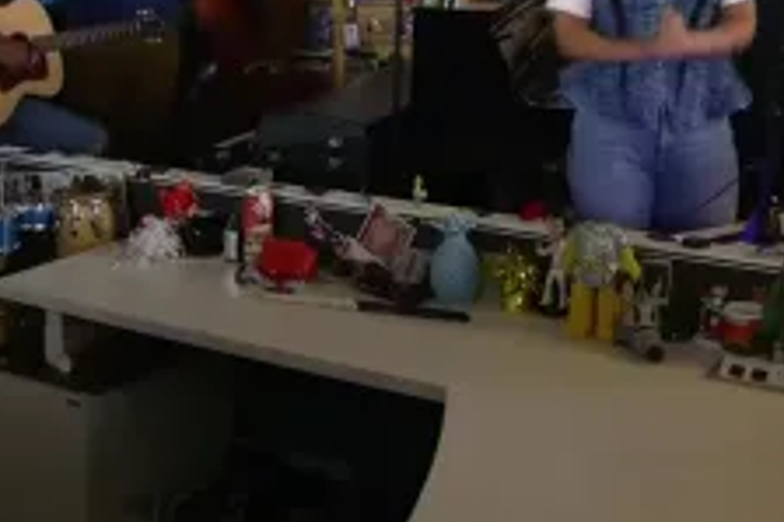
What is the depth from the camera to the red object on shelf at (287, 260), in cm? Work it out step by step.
Edge pixels: (257, 261), (317, 261)
Physical size across the line of sight ≈ 10.5 cm
Apparent size = 317 − 257 = 60 px
Focal length ≈ 1430 px
Depth = focal length × physical size / apparent size = 1430 × 10.5 / 60 = 250.2 cm
